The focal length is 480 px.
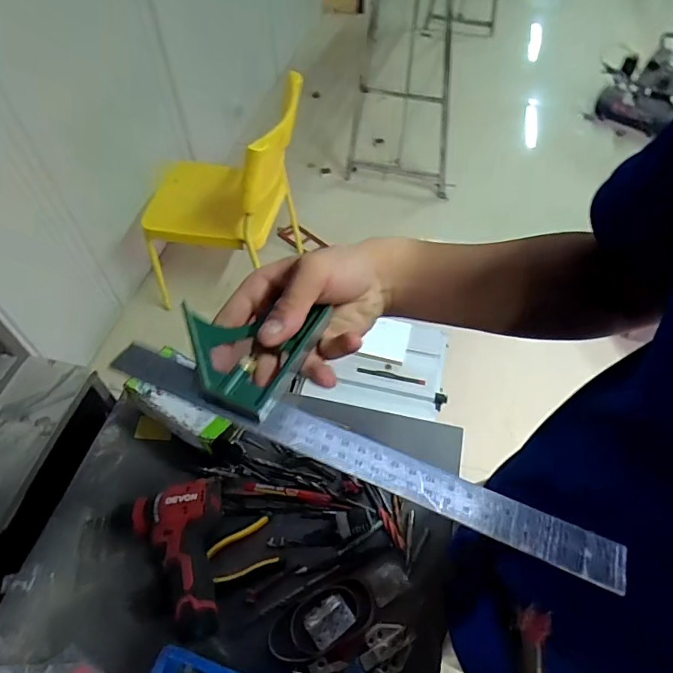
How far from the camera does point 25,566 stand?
647 mm

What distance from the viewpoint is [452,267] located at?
389 mm

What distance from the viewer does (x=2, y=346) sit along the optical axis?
27.47 inches

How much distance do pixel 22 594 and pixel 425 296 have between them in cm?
65.2

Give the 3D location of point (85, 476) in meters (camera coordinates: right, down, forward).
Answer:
(-0.385, 0.215, 0.742)

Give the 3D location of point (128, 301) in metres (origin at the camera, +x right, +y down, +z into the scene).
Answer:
(-0.782, -0.131, 1.815)

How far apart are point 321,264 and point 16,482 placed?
57.8 centimetres

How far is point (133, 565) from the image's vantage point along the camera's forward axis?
663mm

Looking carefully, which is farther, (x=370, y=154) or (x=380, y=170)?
(x=370, y=154)

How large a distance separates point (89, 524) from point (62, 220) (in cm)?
117.4

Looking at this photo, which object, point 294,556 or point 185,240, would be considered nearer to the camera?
point 294,556

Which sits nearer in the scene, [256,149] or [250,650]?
[250,650]

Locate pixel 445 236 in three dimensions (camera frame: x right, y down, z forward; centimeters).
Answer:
(57.7, -52.9, 255.2)

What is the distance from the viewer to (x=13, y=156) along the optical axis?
4.334 ft

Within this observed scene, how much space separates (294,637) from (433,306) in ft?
1.53

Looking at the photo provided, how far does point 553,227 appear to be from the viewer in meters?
2.67

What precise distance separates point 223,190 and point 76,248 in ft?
1.76

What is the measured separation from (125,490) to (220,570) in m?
0.21

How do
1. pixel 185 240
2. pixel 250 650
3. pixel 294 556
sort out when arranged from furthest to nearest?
pixel 185 240
pixel 294 556
pixel 250 650

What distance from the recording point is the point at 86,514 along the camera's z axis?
690 millimetres

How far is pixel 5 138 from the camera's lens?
50.07 inches

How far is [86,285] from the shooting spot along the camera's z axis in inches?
66.70

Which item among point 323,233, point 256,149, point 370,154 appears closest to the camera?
point 256,149
